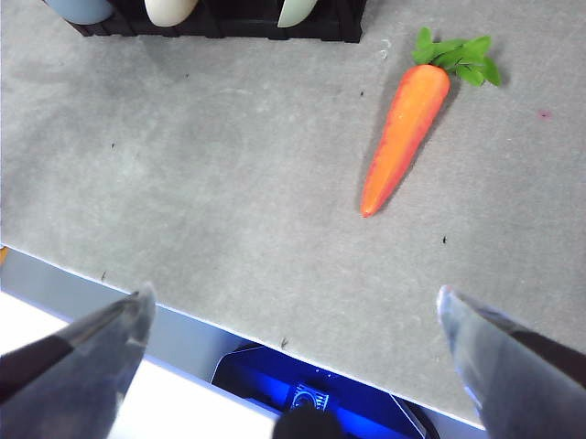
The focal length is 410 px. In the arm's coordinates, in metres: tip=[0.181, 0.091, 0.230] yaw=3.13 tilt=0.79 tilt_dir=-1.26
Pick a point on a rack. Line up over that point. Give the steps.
Rack: at (221, 23)
Where the gripper would land: (381, 346)
Offset right in the picture ≈ -0.154 m
Offset up in the picture ≈ 0.347 m
Picture right, in the arm's axes = (cos(yaw), sin(yaw)) = (cos(3.13), sin(3.13)) = (-1.000, 0.012)
Picture up, in the arm's axes = (-sin(yaw), cos(yaw)) = (-0.012, -1.000)
Move = offset right × picture right + offset up × picture up = -0.154 × (-1.000, 0.012) + 0.347 × (-0.012, -1.000) = (0.150, -0.349) m
Target = tip + move = (0.181, 0.091) + (0.150, -0.349) = (0.331, -0.258) m
Distance to move = √(0.150² + (-0.349)²) = 0.380 m
Already lined up (within 0.02 m)? 0.380 ≥ 0.02, so no
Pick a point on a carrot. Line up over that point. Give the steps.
Carrot: at (406, 137)
Where the gripper would land: (381, 346)
Offset right in the picture ≈ 0.035 m
Offset up in the picture ≈ 0.166 m
Picture right, in the arm's axes = (cos(yaw), sin(yaw)) = (cos(3.13), sin(3.13)) = (-1.000, 0.012)
Picture up, in the arm's axes = (-sin(yaw), cos(yaw)) = (-0.012, -1.000)
Move = offset right × picture right + offset up × picture up = 0.035 × (-1.000, 0.012) + 0.166 × (-0.012, -1.000) = (-0.037, -0.166) m
Target = tip + move = (0.181, 0.091) + (-0.037, -0.166) = (0.144, -0.075) m
Distance to move = √((-0.037)² + (-0.166)²) = 0.170 m
Already lined up (within 0.02 m)? 0.170 ≥ 0.02, so no
